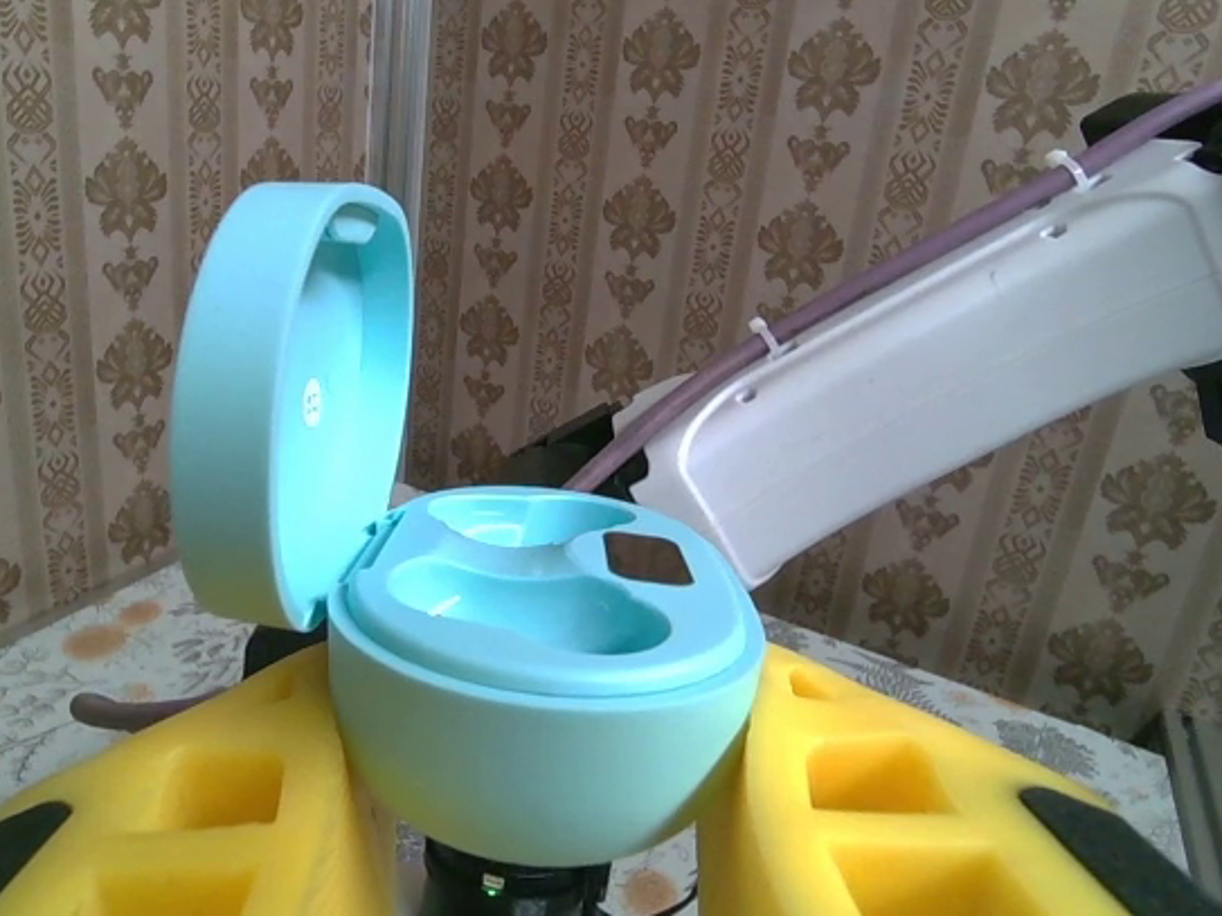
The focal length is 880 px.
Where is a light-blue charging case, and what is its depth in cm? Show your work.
Pixel: (545, 707)
Endpoints: (193, 293), (684, 823)
Apparent size = √((684 − 193)² + (823 − 293)²) = 722 px
Actual size ≈ 5.5 cm
Depth = focal length × actual size ÷ apparent size = 880 × 5.5 ÷ 722 = 6.7 cm
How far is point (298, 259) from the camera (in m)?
0.064
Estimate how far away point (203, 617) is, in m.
0.646
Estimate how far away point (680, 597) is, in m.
0.079
